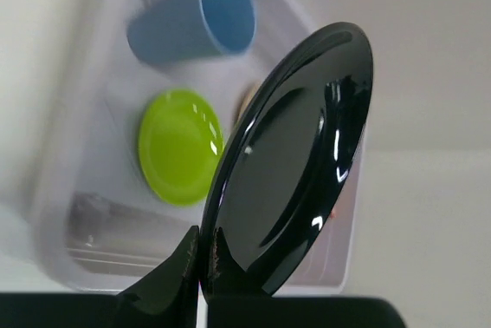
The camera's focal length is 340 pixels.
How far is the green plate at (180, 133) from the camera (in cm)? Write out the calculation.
Actual size ≈ 15.0 cm
Edge pixels: (161, 198), (196, 93)
Apparent size = sqrt((196 - 161)^2 + (198 - 93)^2) = 111 px
Distance from the camera = focal length * actual size / apparent size = 340 * 15.0 / 111 = 45.9 cm
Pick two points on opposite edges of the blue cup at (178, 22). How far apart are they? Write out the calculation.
Actual size ≈ 14.0 cm
Edge pixels: (127, 29), (254, 13)
Apparent size = sqrt((254 - 127)^2 + (29 - 13)^2) = 128 px
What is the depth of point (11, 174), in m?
0.302
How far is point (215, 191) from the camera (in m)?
0.119
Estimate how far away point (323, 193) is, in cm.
21.0
